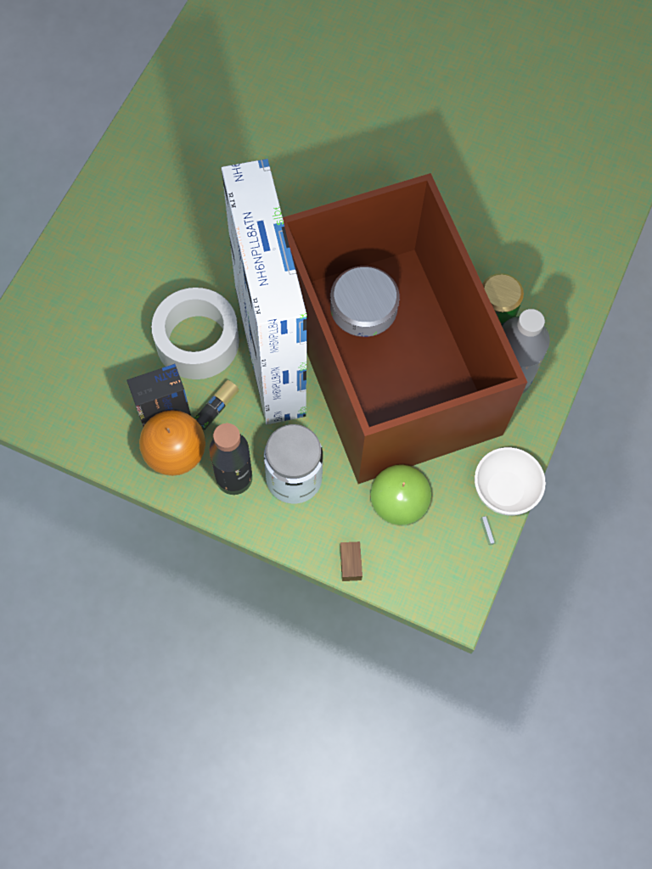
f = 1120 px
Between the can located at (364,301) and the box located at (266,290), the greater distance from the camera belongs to the can.
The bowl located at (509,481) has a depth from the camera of 1.42 meters.
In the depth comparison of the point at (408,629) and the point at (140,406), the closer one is the point at (140,406).
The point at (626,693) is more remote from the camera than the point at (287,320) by 1.00 meters.
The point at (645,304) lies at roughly 2.49 meters from the camera.
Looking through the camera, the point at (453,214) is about 1.57 meters away.
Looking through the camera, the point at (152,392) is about 1.37 meters away.
